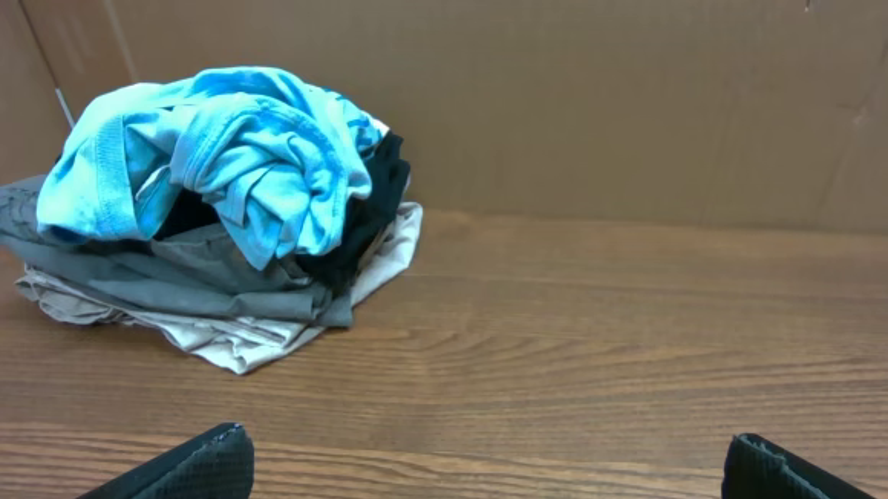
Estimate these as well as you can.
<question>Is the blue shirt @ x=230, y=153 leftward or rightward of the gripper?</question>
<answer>Left, as far as I can tell.</answer>
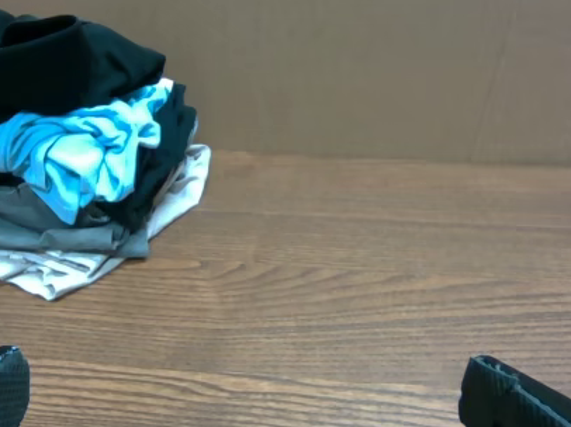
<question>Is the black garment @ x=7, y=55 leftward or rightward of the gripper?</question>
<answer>Left, as far as I can tell.</answer>
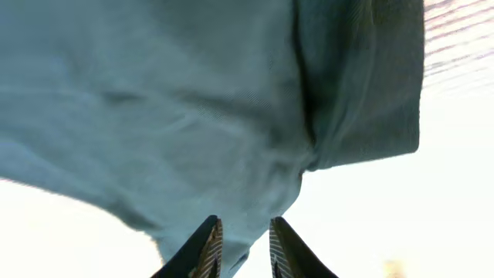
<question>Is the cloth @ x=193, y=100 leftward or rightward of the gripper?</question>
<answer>Left, as far as I can tell.</answer>
